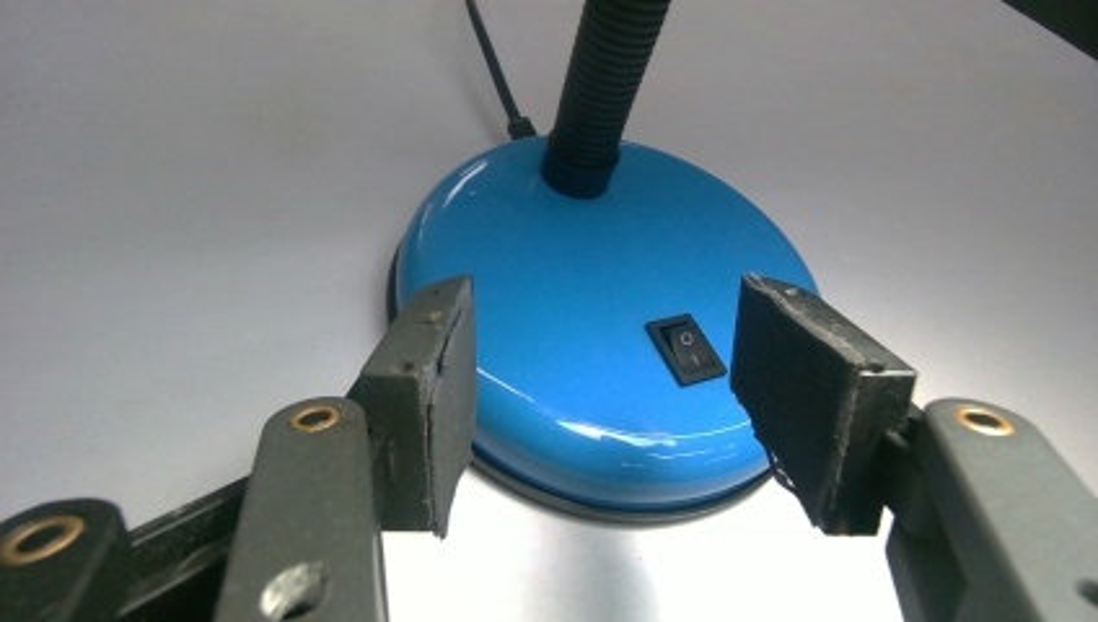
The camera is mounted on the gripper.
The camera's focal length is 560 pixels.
> How long is it, the black switch at <692, 358>?
2.0 cm.
> Not the pixel distance, the real one: how far is the black gooseneck at <599, 45> from the black switch at <692, 358>?
8.9 cm.
> Depth to the black gooseneck at <599, 45>, please.
15.4 cm.
